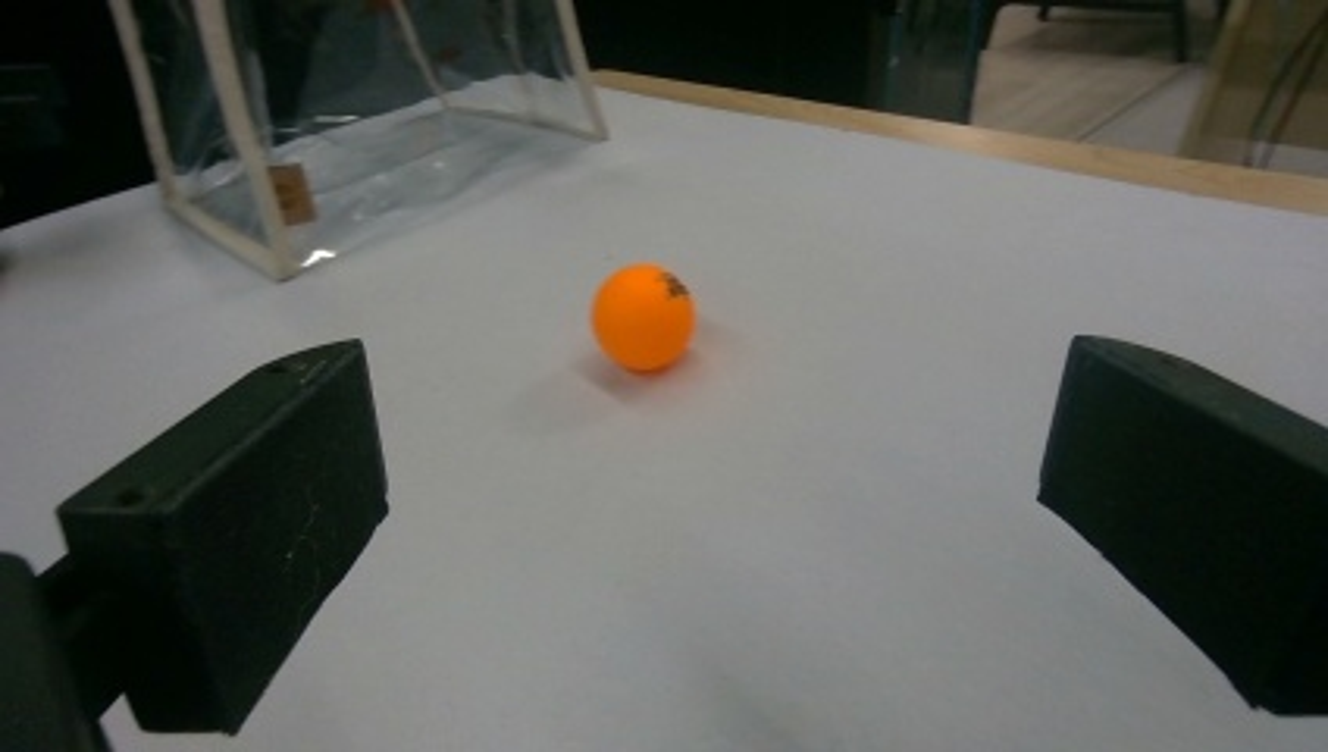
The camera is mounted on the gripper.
Query: What's the camera's distance to the orange ball located at (643,311)? A rough figure will do. Tell me briefly.
Result: Roughly 25 centimetres.
Query: How wide does the hand have to open to take the orange ball located at (643,311)? A rough figure will do. Tell me briefly.
Result: 4 centimetres wide.
Query: How far away does the small tan label located at (289,173) sit from the point where this was shot? A rough figure will do. Tell me briefly.
Result: Close to 36 centimetres.
